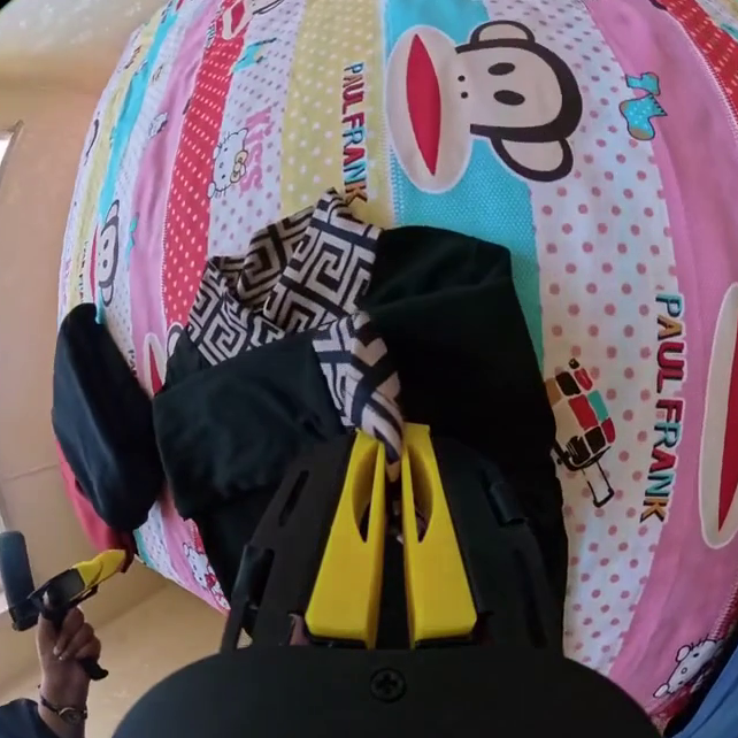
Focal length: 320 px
Q1. Depth of point <202, 545> minus depth of point <591, 268>?
A1. ~7.5 inches

Q2. How do point <493, 689> and point <437, 244> compare, which is closer to the camera?
A2. Point <493, 689>

Q3. Please compare point <667, 416> and point <191, 567> and say which is nearer to the camera.
A3. Point <667, 416>

Q4. How much distance separates the camera from point <569, 253>?
A4. ~8.4 inches

Q5. Measure how far point <493, 689> and point <591, 268> are from each other.
A5. ~10.4 inches

